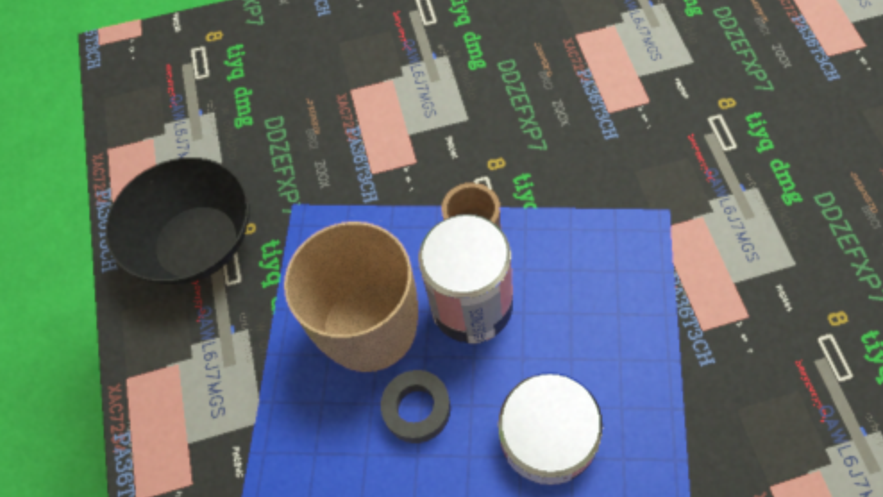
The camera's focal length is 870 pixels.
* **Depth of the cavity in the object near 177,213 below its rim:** 2.0 inches
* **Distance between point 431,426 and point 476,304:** 4.4 inches
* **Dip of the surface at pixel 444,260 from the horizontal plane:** 0 deg
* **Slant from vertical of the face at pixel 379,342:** 2 deg
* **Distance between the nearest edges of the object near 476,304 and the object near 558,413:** 2.1 inches
